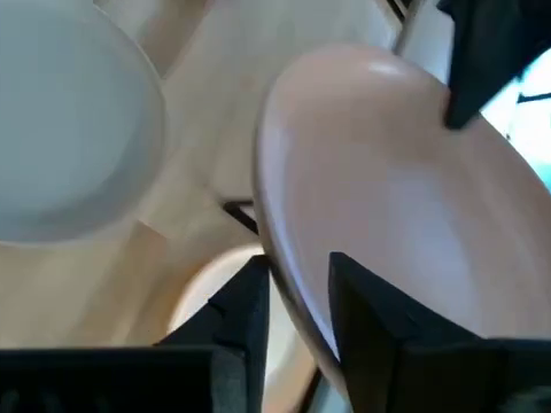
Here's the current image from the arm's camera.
(1) What distance lies between the beige plate located at (x=408, y=194) and the tips of the gripper?
Solution: Looks like 10.3 cm.
